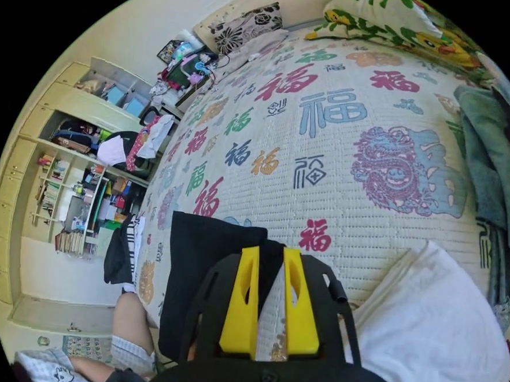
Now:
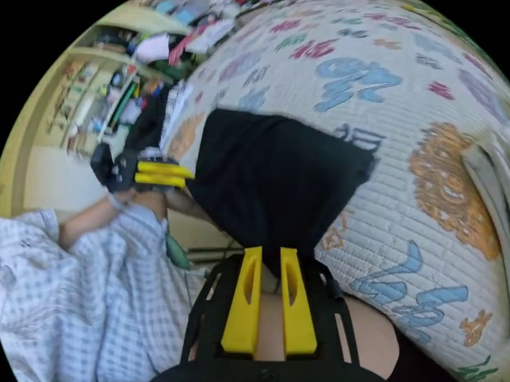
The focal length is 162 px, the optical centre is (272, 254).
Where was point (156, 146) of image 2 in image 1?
[130, 282]
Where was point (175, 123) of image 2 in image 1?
[138, 258]
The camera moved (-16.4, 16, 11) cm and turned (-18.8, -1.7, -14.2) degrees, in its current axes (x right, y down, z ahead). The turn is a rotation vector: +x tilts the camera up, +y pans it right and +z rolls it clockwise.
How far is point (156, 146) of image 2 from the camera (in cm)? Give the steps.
Same point in image 1: (130, 282)
Lens distortion: too large to triangulate
Estimated depth ≈ 40.5 cm
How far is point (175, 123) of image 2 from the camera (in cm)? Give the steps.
Same point in image 1: (138, 258)
Lens distortion: too large to triangulate
Estimated depth ≈ 38.7 cm
